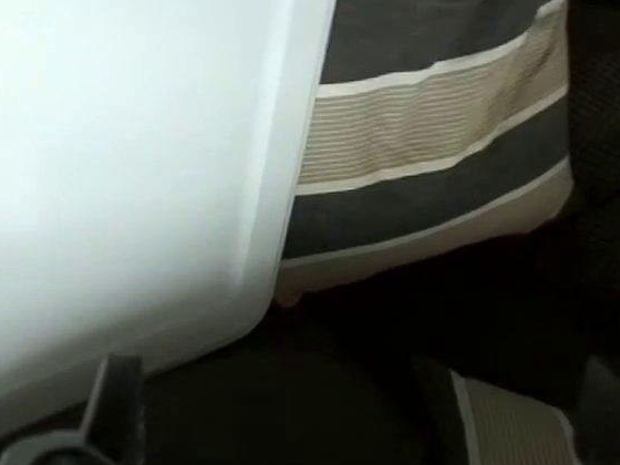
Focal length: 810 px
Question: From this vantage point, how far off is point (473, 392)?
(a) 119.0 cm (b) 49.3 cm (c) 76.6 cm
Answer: (c)

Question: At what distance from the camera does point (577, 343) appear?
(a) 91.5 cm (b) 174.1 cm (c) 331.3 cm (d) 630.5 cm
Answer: (a)

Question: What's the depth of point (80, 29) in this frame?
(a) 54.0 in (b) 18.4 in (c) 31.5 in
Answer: (b)

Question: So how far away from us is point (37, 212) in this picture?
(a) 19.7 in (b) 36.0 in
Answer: (a)

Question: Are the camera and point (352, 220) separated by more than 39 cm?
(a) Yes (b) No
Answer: (a)

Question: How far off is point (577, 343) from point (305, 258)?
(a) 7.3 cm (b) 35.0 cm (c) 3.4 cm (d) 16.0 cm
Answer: (b)

